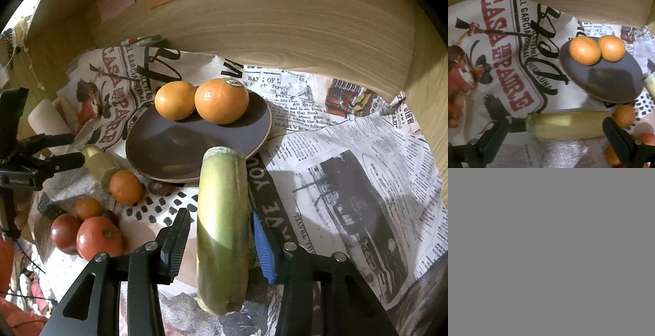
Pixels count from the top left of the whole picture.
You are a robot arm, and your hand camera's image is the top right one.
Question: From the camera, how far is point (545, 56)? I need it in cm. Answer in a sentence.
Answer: Point (545, 56) appears at a camera distance of 24.8 centimeters.

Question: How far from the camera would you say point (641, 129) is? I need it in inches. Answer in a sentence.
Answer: From the lens, point (641, 129) is about 5.5 inches away.

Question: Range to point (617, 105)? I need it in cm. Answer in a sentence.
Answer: Measured from the camera, point (617, 105) is 17.4 centimeters away.

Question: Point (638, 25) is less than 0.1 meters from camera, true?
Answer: no

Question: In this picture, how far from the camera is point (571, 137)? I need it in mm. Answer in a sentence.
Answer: The z-distance from the camera to point (571, 137) is 128 millimeters.

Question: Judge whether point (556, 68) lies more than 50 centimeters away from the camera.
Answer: no

